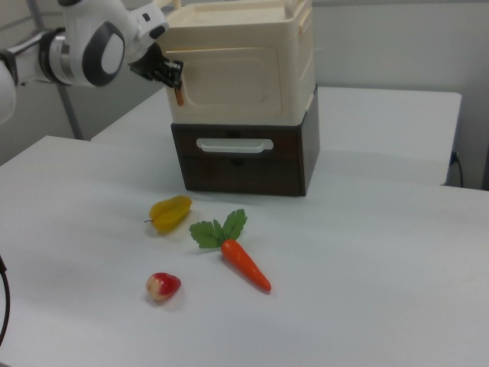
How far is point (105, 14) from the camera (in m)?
0.814
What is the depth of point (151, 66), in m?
0.977
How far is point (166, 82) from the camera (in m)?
1.096
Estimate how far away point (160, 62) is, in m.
0.989
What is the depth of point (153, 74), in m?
1.044
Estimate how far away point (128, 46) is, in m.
0.894
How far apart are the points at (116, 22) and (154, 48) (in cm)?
13.2
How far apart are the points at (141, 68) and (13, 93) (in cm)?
35.4
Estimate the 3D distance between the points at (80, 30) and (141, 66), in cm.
18.6
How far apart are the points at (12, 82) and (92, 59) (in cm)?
17.3
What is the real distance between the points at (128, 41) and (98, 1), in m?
0.104
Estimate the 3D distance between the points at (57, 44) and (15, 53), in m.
0.070
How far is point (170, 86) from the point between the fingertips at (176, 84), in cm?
1.4
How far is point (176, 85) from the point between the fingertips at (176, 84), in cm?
2.7
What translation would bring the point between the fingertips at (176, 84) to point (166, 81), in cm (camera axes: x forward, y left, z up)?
-2.2, 2.0, 0.2
